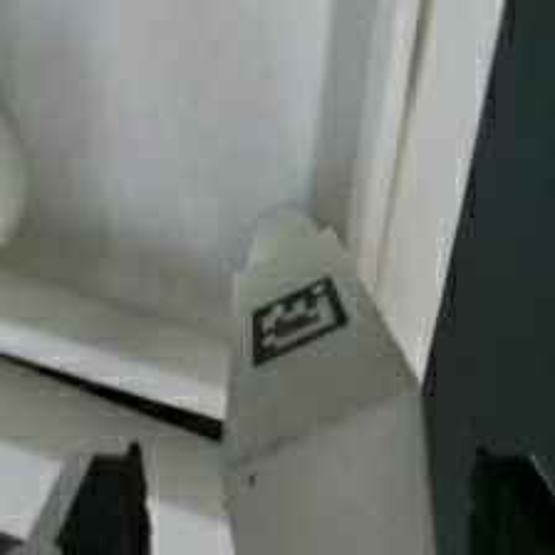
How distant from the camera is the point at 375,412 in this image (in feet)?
0.201

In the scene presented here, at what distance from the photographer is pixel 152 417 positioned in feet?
0.515

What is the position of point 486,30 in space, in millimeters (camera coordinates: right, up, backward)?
(62, 41, -119)

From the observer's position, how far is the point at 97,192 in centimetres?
14.8

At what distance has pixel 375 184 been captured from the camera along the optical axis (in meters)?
0.127

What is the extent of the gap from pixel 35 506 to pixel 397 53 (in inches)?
5.83

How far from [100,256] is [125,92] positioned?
1.44 inches

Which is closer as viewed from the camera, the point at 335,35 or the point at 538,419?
the point at 335,35

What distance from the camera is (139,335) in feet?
0.454

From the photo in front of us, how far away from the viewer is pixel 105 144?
0.146 meters

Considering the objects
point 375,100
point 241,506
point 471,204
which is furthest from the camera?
point 471,204

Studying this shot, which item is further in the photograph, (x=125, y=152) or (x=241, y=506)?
(x=125, y=152)

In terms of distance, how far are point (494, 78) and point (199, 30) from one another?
0.112 m

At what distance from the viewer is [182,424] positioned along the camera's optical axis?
0.159m

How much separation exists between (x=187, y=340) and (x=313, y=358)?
0.272 ft

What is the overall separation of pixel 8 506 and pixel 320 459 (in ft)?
0.421

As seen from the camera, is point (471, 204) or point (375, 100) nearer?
point (375, 100)

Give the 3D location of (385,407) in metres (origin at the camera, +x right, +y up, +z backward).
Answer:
(0.016, -0.012, -0.061)

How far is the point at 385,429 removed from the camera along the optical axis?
0.203 feet

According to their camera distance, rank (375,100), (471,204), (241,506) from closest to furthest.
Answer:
(241,506)
(375,100)
(471,204)

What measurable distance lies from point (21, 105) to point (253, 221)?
87mm

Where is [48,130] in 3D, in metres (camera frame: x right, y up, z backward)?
(-0.085, 0.029, -0.144)

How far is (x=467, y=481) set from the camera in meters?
0.177
